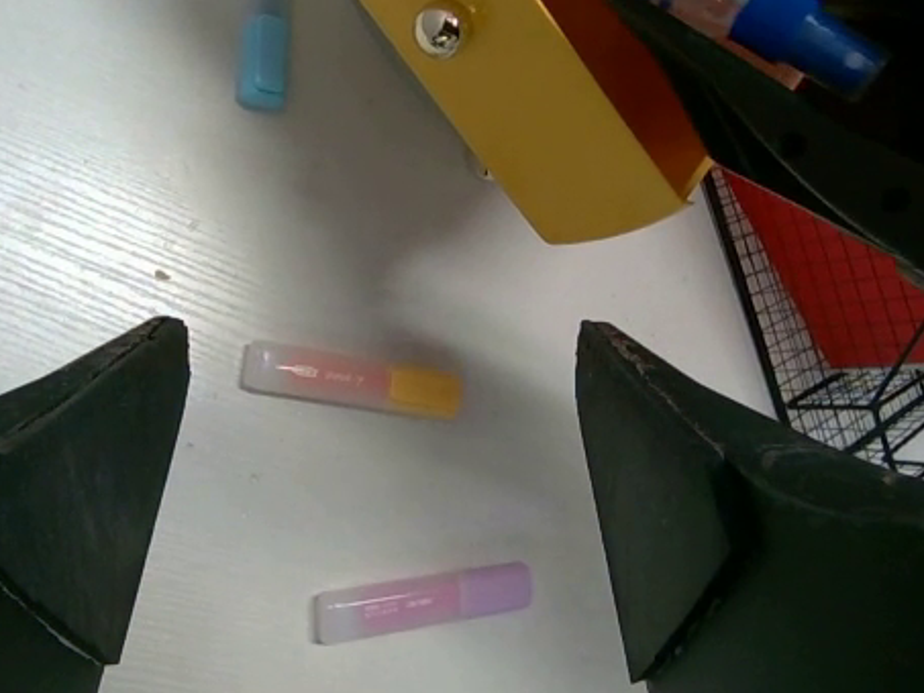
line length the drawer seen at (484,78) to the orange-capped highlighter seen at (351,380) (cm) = 16.7
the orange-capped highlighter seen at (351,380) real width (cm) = 2.5
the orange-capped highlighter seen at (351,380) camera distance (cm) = 39.9
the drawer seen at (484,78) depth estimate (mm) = 314
